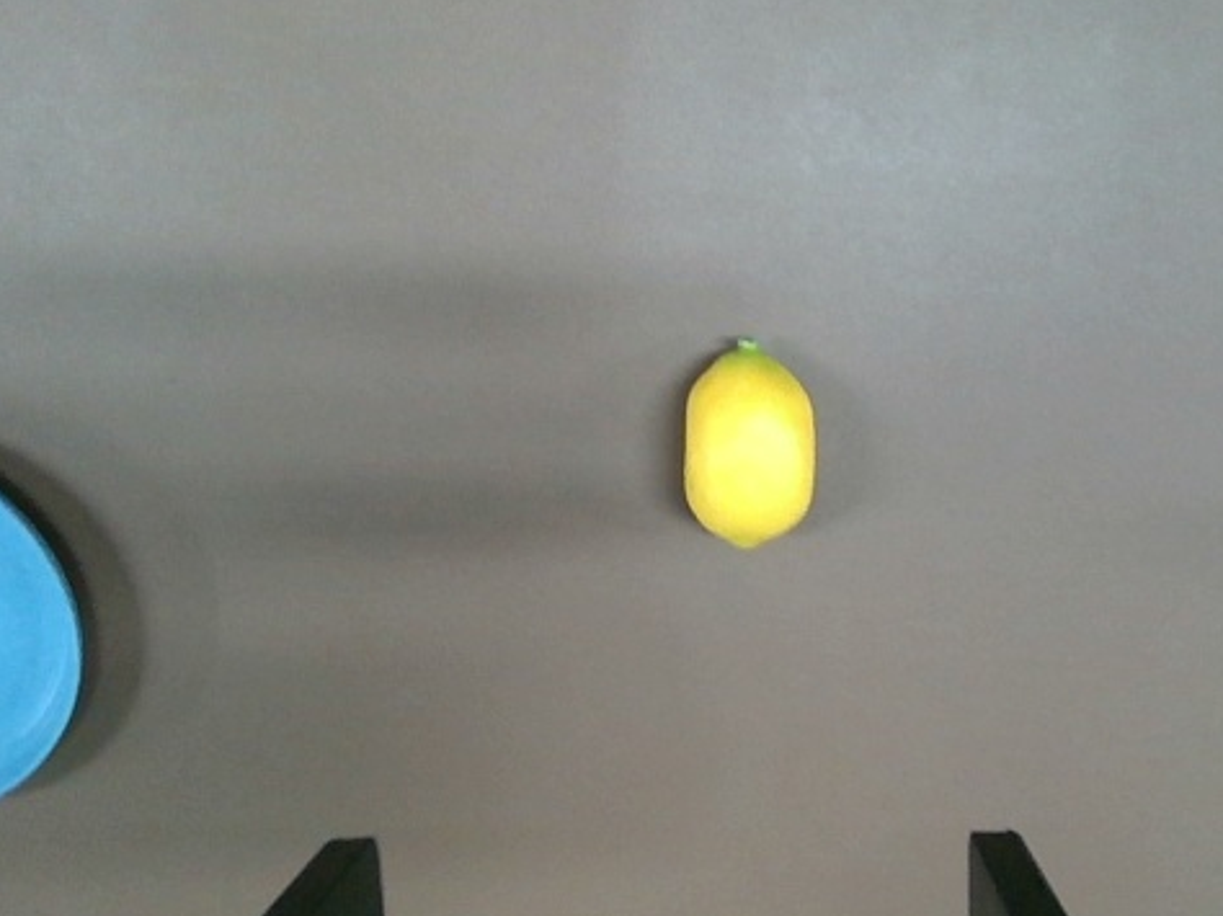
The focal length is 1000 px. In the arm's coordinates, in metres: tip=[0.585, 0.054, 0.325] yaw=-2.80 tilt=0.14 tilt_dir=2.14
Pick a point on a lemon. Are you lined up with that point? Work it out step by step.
Lemon: pixel (752, 450)
Going straight down, the gripper lands at: (692, 462)
Gap right in the picture ≈ 0.026 m
Gap up in the picture ≈ 0.008 m
Picture right, in the arm's axes = (cos(yaw), sin(yaw)) = (cos(-2.80), sin(-2.80)) = (-0.942, -0.335)
Picture up, in the arm's axes = (-sin(yaw), cos(yaw)) = (0.335, -0.942)
Move = gap right × picture right + gap up × picture up = 0.026 × (-0.942, -0.335) + 0.008 × (0.335, -0.942) = (-0.022, -0.016) m
New position = tip + move = (0.585, 0.054) + (-0.022, -0.016) = (0.563, 0.038) m
Length of the move = √((-0.022)² + (-0.016)²) = 0.027 m
Lined up (within 0.02 m)? 0.027 ≥ 0.02, so no
